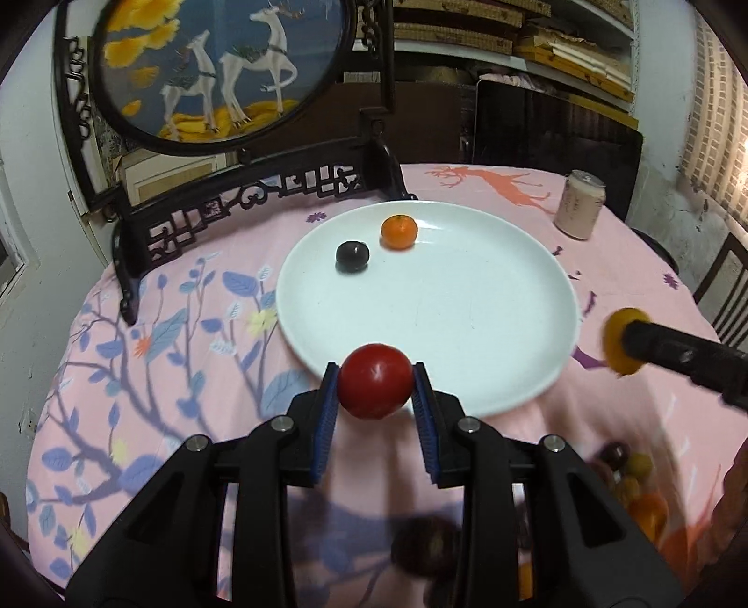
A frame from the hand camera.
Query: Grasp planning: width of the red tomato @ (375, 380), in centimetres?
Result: approximately 3.0cm
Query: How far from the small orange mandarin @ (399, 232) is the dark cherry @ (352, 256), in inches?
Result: approximately 2.3in
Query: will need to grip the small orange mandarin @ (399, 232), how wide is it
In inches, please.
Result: approximately 1.5in
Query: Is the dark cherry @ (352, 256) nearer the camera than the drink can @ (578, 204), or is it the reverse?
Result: the dark cherry
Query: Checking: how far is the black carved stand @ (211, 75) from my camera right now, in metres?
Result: approximately 0.193m
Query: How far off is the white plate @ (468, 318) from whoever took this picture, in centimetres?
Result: approximately 22.9cm
